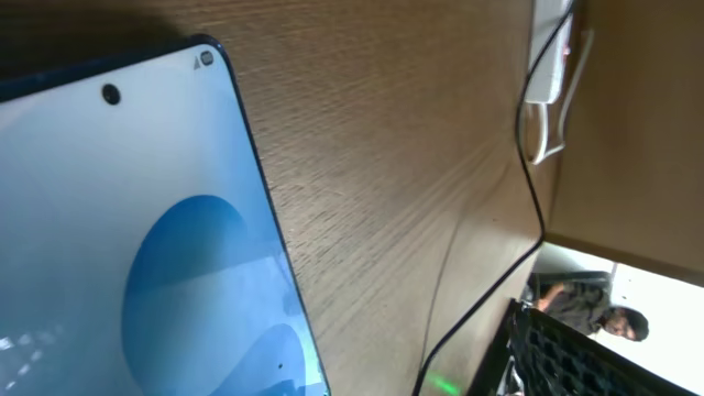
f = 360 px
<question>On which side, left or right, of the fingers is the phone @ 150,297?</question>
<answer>left</answer>
